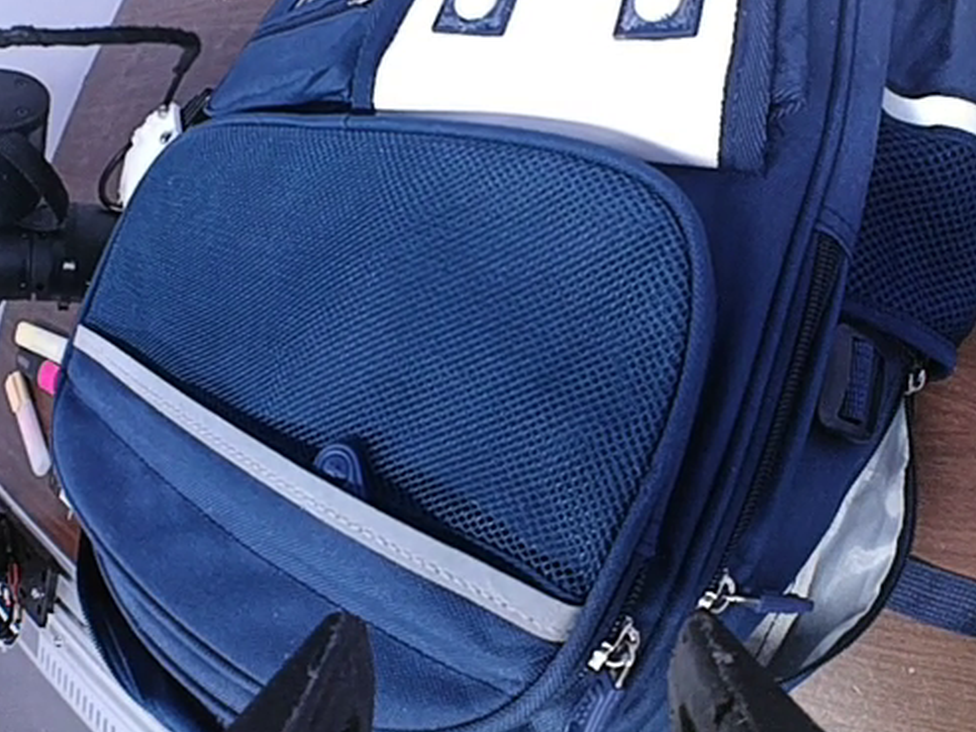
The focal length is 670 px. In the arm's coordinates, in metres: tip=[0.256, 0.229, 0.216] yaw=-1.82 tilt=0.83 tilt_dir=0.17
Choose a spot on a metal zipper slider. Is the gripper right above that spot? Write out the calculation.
Metal zipper slider: pixel (612, 657)
Spot straight below the gripper: (591, 612)
Offset right in the picture ~ 0.002 m
Offset up in the picture ~ -0.012 m
Picture right, in the arm's axes = (cos(yaw), sin(yaw)) = (cos(-1.82), sin(-1.82)) = (-0.247, -0.969)
Picture up, in the arm's axes = (-sin(yaw), cos(yaw)) = (0.969, -0.247)
Move = offset right * picture right + offset up * picture up = 0.002 * (-0.247, -0.969) + (-0.012) * (0.969, -0.247) = (-0.012, 0.001) m
Goal = tip + move = (0.256, 0.229) + (-0.012, 0.001) = (0.244, 0.230) m
Distance to move = sqrt((-0.012)**2 + 0.001**2) = 0.012 m
Lined up (within 0.02 m)? 0.012 < 0.02, so yes
